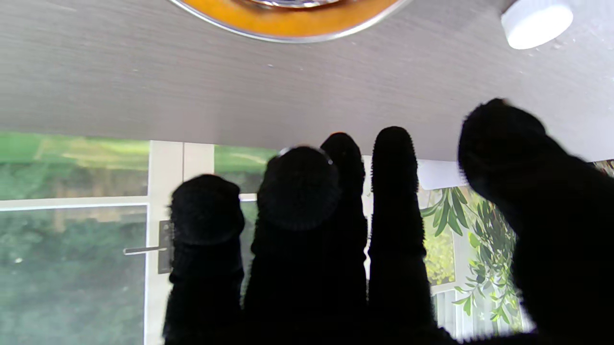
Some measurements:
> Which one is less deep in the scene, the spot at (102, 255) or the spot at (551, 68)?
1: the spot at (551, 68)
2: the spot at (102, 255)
1
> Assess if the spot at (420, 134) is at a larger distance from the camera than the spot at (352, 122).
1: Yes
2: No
1
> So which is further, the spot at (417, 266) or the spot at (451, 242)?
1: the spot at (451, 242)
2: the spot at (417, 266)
1
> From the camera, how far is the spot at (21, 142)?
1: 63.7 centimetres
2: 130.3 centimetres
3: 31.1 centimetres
3
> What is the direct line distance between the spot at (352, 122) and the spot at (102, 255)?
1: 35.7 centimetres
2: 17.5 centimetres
1
